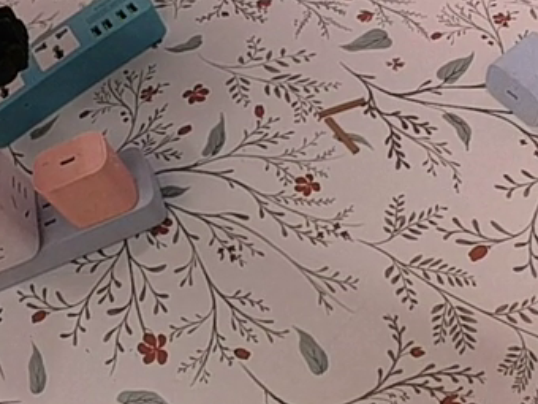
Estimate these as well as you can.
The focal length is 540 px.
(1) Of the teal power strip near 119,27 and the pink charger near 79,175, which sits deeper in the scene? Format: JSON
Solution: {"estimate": "teal power strip"}
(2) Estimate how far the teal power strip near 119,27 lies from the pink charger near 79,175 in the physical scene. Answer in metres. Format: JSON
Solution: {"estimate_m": 0.155}
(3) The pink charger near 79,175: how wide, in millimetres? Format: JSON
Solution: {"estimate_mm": 44}
